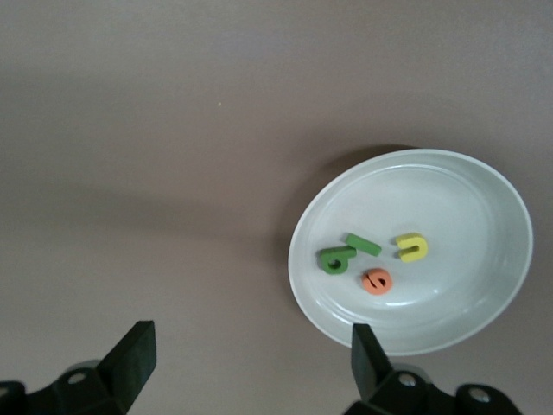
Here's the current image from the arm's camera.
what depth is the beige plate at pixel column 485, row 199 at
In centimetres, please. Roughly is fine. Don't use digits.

twenty-seven centimetres

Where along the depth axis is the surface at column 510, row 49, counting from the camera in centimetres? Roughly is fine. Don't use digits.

twenty-three centimetres

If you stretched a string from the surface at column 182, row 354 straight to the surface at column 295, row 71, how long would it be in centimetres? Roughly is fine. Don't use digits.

thirty-one centimetres

